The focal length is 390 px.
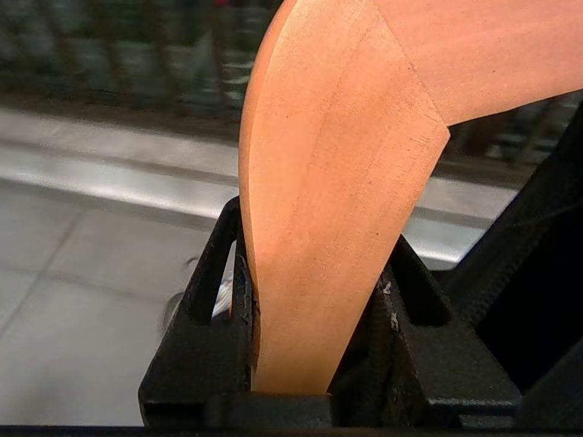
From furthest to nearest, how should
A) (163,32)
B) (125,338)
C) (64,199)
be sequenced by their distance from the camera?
(64,199), (125,338), (163,32)

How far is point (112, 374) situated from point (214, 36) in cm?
77.4

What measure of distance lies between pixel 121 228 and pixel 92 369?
1.321 ft

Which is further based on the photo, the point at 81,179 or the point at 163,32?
the point at 81,179

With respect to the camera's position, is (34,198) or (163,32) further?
(34,198)

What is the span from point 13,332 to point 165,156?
587 mm

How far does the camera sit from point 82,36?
83.4 centimetres

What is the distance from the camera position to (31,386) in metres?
0.875

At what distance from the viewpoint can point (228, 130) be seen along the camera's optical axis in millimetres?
910

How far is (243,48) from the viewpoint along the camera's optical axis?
0.780 m

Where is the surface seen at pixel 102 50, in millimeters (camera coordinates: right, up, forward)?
(-415, 370, 848)

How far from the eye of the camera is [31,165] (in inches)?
43.40

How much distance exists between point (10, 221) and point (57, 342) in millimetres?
458

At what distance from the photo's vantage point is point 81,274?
1047 millimetres

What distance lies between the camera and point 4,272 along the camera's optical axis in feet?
3.443

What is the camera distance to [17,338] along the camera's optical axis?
3.087 ft

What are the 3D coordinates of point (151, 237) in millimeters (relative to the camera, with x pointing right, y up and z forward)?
(-400, -53, 1114)

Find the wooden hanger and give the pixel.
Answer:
(330, 181)
